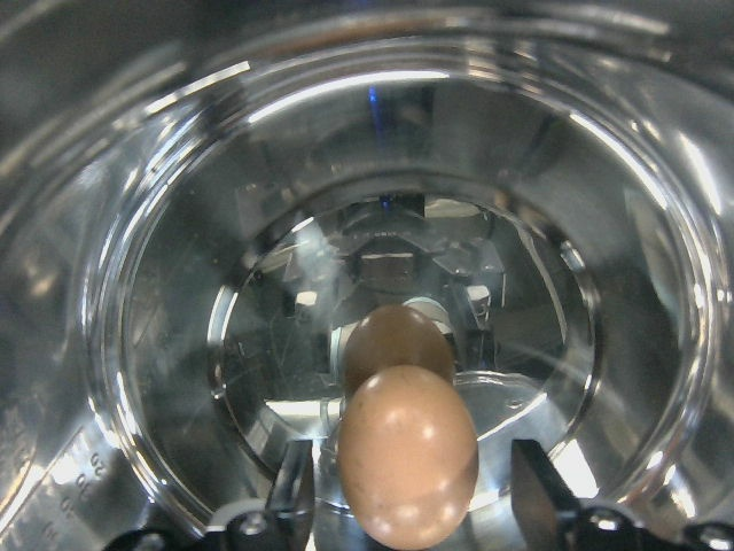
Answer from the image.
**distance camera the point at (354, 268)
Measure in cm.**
17.9 centimetres

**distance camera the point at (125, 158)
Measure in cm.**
14.0 centimetres

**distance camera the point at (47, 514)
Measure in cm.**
14.4 centimetres

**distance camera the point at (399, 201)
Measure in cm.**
15.3 centimetres

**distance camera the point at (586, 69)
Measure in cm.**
13.5 centimetres

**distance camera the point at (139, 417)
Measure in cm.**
17.7 centimetres

